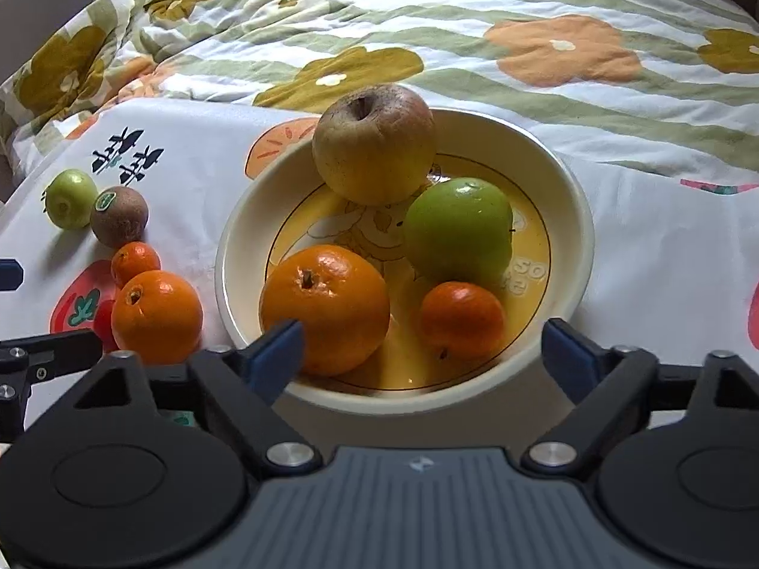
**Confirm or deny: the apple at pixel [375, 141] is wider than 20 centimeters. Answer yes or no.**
No

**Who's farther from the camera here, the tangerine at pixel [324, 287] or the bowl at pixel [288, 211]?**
The bowl

